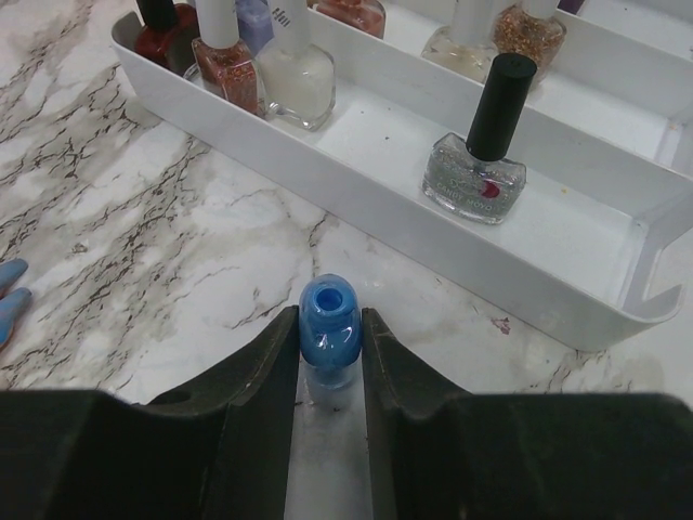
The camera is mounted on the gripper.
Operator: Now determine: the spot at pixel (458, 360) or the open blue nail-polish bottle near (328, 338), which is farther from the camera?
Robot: the spot at pixel (458, 360)
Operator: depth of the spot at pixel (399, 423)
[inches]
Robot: 1.9 inches
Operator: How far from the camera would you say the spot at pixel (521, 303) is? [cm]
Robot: 16.7 centimeters
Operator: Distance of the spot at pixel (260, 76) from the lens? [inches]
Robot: 7.8 inches
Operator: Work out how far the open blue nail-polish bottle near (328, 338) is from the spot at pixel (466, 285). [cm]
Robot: 7.9 centimeters
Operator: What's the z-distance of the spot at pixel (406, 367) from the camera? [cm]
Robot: 9.2 centimeters
